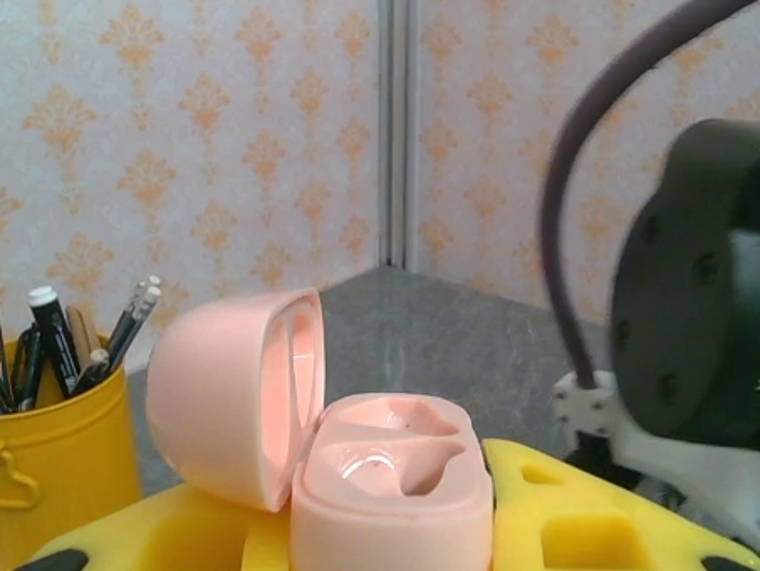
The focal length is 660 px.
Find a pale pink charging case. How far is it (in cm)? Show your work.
Location: (235, 368)
Edges: (235, 299), (235, 502)
Span in pixels = 502 - 299 = 203 px
Physical span: about 2.1 cm
Depth = focal length * physical span / span in pixels = 660 * 2.1 / 203 = 6.8 cm
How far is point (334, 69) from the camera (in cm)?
76.7
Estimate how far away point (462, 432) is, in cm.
7.8
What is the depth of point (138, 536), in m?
0.064
